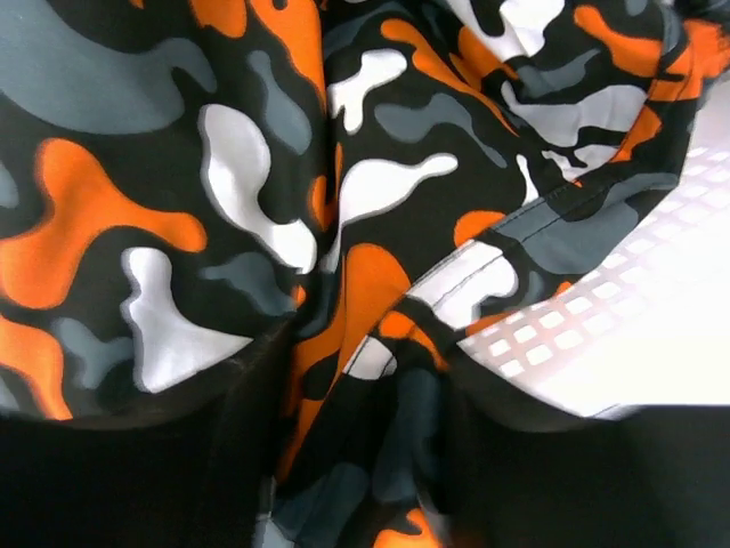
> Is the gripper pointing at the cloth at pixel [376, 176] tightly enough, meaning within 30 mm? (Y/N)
N
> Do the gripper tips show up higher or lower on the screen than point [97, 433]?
higher
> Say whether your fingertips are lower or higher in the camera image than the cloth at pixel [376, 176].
lower
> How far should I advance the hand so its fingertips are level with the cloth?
around 24 mm
